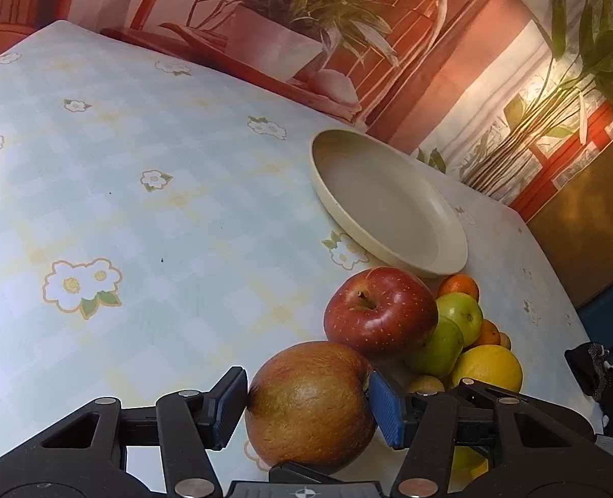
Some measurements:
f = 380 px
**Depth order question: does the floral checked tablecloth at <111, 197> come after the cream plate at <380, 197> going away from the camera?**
no

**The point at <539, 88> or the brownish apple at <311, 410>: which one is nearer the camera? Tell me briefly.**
The brownish apple at <311, 410>, by the look of it.

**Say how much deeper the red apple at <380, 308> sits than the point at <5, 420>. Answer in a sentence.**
My estimate is 9.0 cm.

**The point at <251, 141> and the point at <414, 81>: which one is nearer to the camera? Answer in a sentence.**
The point at <251, 141> is nearer.

